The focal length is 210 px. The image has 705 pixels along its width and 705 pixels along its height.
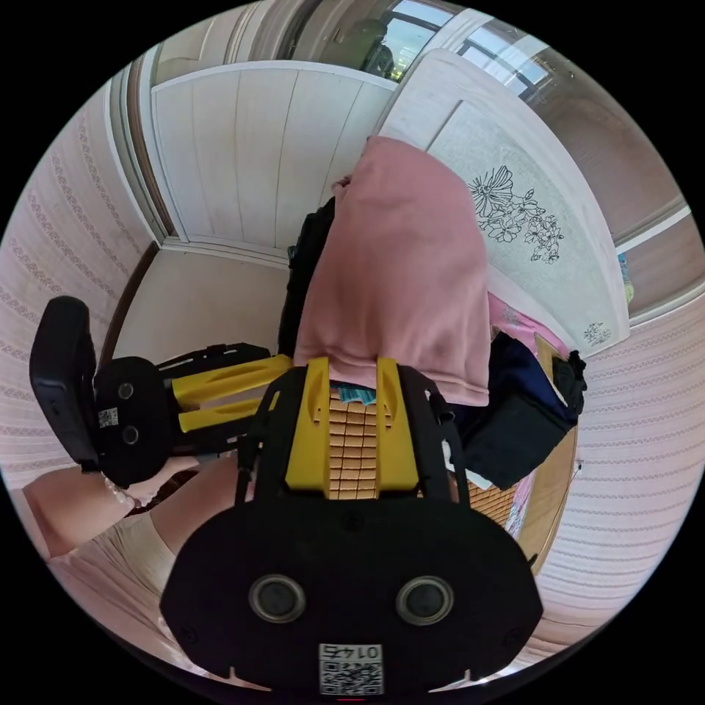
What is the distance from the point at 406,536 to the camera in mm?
39

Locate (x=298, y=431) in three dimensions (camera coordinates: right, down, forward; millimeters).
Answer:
(-21, 28, 74)

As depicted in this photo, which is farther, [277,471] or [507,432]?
[507,432]

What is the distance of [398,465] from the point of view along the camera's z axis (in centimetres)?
6.3

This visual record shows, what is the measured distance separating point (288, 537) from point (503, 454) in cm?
50.7

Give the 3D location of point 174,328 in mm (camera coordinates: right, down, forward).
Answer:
(-863, -142, 760)

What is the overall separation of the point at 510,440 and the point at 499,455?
0.149ft

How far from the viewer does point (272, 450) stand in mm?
66

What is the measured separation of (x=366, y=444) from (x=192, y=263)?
1216mm

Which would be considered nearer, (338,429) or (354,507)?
(354,507)

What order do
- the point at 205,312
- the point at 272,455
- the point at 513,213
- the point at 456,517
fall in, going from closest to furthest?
the point at 456,517
the point at 272,455
the point at 513,213
the point at 205,312

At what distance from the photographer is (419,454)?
0.065 meters

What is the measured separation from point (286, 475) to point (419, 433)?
0.050m

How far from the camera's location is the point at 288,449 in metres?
0.067

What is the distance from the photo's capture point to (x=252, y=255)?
88.2 cm

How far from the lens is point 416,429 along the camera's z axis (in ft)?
0.243

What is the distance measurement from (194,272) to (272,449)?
3.990ft

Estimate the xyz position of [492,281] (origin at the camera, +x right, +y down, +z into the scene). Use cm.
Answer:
(44.3, -24.3, 54.1)

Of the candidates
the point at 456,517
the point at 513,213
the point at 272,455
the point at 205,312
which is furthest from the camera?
the point at 205,312

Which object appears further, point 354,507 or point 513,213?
point 513,213

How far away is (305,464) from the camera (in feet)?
0.208

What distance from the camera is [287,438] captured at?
71 millimetres

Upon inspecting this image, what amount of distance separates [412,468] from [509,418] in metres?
0.418
